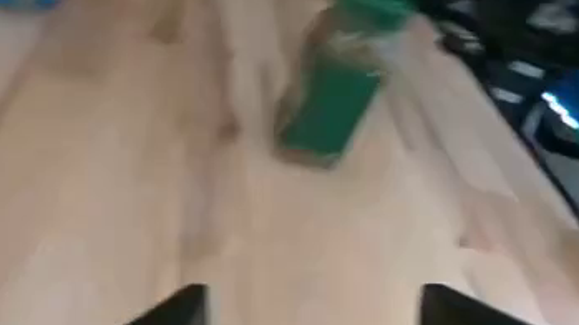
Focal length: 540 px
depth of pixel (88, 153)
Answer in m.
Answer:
0.271 m.
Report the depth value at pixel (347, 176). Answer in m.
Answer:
0.346 m.
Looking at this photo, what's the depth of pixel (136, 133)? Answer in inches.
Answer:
11.8 in.
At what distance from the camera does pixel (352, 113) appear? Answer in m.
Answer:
0.314 m.
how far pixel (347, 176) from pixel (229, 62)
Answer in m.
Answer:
0.135 m.
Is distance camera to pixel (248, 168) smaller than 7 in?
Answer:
No.
